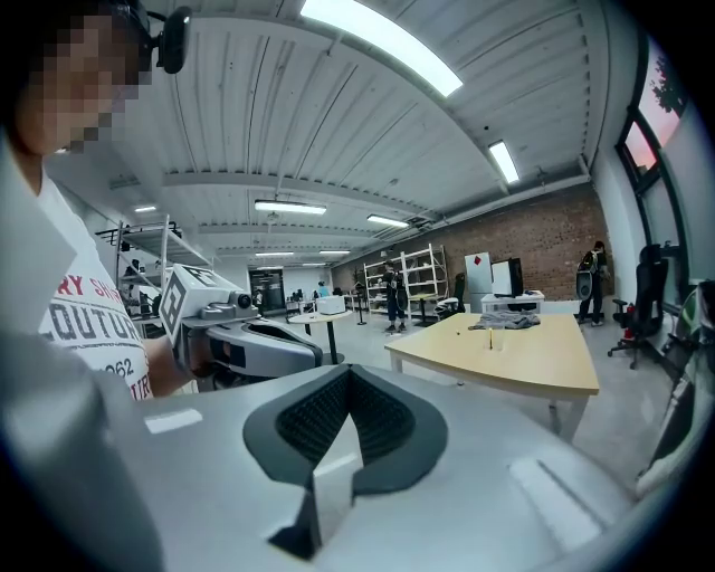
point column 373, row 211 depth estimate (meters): 4.0
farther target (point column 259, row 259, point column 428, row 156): point column 259, row 259
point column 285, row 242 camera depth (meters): 5.2
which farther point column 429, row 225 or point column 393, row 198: point column 429, row 225
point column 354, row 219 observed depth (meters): 4.5
